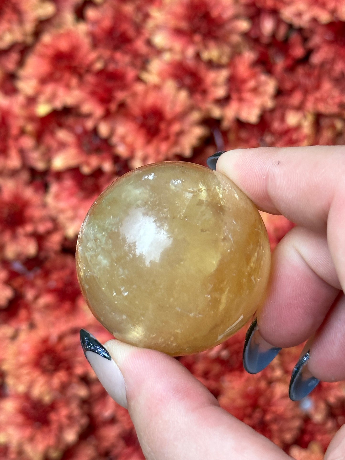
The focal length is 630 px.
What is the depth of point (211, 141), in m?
0.298
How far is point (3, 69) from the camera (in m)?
0.287
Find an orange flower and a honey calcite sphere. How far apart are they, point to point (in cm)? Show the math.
Orange flower: at (156, 124), depth ≈ 27.3 cm
Honey calcite sphere: at (173, 258), depth ≈ 17.5 cm
Offset in the image plane ≈ 5.4 cm
Depth offset = 27.3 - 17.5 = 9.8 cm
Straight-line distance = √(offset in the image plane² + depth offset²) = √(5.4² + 9.8²) = 11.2 cm
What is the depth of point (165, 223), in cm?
17.7
